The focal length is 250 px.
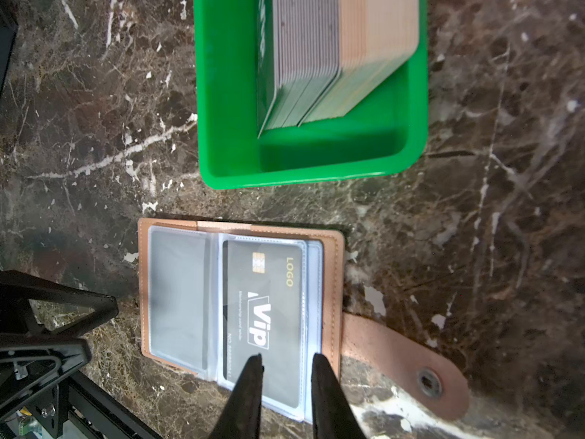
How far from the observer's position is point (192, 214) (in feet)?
0.579

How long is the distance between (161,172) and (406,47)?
0.176 meters

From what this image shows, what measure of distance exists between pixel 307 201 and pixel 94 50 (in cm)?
24.1

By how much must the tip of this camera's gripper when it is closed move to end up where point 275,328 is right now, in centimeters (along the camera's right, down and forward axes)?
(-0.6, 0.5, 4.6)

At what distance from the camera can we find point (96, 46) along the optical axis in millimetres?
218

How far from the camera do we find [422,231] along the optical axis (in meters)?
0.117

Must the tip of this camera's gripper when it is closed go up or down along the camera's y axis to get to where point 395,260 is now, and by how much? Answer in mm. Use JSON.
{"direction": "up", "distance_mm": 35}

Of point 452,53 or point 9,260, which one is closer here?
point 452,53

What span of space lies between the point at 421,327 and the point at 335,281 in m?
0.044

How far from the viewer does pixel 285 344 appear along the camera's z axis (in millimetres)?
136

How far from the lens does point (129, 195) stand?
0.676 ft

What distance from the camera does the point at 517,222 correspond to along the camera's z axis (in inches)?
4.05

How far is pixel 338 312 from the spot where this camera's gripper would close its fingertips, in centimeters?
4.6

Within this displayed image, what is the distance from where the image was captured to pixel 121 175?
0.686ft

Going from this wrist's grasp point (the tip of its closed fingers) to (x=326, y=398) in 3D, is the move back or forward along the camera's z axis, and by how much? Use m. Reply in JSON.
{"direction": "back", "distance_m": 0.024}

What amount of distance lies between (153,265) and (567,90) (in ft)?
0.774

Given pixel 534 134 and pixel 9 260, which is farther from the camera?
pixel 9 260

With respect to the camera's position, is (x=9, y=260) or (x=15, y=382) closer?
(x=15, y=382)

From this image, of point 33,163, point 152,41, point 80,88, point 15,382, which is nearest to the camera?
point 15,382

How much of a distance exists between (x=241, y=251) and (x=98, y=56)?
0.723 feet

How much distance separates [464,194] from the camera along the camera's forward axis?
11.0 centimetres

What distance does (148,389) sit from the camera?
204 mm

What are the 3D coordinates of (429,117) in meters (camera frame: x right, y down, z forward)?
(0.062, -0.043, 0.115)

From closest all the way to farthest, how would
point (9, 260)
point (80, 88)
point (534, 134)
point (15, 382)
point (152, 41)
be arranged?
1. point (534, 134)
2. point (15, 382)
3. point (152, 41)
4. point (80, 88)
5. point (9, 260)

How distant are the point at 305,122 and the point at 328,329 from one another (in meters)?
0.105

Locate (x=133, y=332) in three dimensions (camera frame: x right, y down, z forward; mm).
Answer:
(-141, 94, 210)

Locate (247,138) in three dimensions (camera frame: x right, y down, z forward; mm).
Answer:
(-26, -42, 139)
